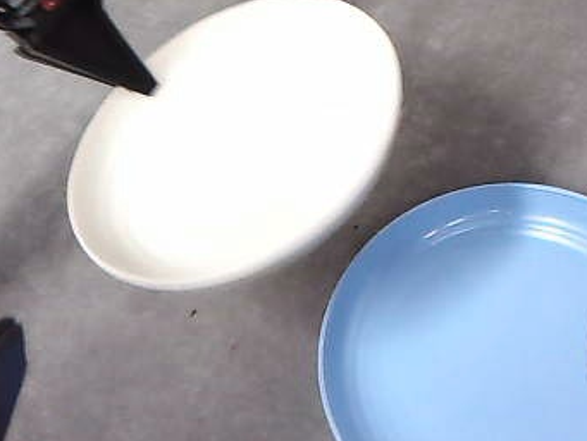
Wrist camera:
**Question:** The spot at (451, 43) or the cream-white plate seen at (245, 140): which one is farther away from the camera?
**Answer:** The spot at (451, 43)

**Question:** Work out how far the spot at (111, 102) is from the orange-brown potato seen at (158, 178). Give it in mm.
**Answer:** This photo doesn't show any orange-brown potato.

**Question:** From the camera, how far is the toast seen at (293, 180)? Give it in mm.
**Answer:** I don't see the toast anywhere in the frame.

